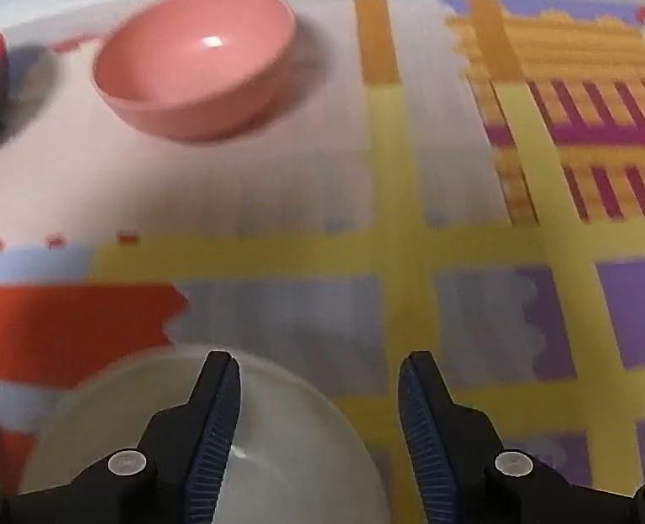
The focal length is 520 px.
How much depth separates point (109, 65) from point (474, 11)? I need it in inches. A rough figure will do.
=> My estimate is 2 inches.
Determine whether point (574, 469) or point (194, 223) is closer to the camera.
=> Point (574, 469) sits closer.
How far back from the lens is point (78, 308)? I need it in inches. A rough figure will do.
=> Roughly 10 inches from the viewpoint.
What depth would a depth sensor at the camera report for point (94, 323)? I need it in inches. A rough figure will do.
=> Somewhere near 10 inches.
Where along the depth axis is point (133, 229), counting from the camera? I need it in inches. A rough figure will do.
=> Its depth is about 11 inches.
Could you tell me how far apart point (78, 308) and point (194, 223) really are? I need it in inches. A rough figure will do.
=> Straight line: 3 inches.
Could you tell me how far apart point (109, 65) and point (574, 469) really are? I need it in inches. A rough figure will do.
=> The distance is about 13 inches.
